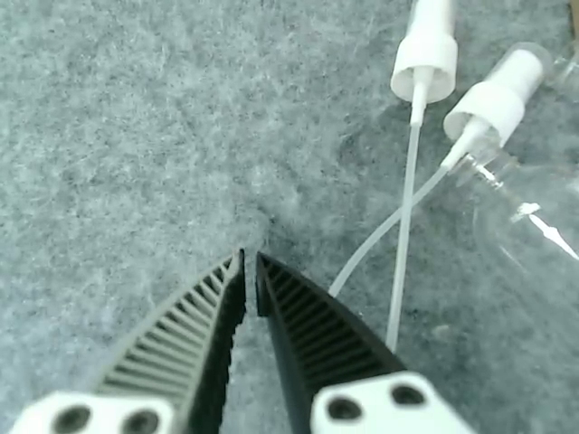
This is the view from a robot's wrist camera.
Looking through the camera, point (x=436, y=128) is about one hundred fifty-one millimetres away.
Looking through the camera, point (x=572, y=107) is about one hundred forty-eight millimetres away.
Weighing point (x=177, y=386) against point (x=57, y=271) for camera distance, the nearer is point (x=177, y=386).
